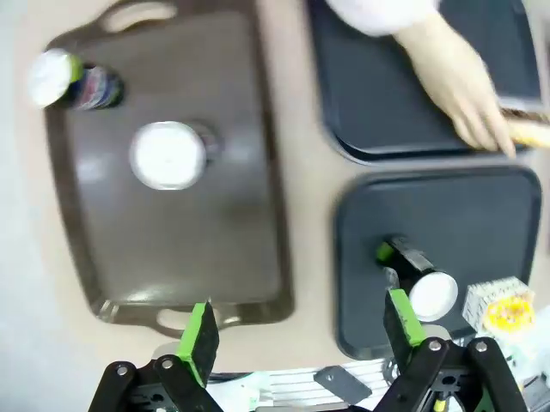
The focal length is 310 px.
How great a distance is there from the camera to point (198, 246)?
36.8cm

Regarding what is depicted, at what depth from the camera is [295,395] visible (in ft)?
2.064

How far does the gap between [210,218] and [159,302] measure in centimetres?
14.5

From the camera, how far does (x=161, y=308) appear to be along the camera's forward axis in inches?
15.39

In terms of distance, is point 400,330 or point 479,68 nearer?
point 400,330

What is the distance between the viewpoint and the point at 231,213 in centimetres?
35.7

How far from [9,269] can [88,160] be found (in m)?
0.282

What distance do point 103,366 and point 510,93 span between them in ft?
2.501

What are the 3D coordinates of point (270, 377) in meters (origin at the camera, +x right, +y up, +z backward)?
(-0.010, -0.364, -0.613)

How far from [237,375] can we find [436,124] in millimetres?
584

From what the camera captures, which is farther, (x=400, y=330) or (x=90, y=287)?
(x=90, y=287)

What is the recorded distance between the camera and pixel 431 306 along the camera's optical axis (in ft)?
0.875

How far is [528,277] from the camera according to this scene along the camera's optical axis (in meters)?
0.390

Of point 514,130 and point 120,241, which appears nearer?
point 514,130

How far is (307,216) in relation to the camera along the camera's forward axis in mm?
362

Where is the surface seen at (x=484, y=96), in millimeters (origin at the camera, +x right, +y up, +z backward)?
(213, 116, -252)

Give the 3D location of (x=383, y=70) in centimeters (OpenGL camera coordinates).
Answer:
(12.4, 15.9, -31.5)

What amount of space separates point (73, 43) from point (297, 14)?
0.278 metres

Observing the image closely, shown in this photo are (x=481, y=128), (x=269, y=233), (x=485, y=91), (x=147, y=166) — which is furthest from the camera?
(x=269, y=233)

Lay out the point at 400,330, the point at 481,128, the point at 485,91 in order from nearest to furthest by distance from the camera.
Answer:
1. the point at 400,330
2. the point at 485,91
3. the point at 481,128

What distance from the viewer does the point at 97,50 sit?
0.302 m

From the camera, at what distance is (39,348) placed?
439mm

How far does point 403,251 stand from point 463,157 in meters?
0.151
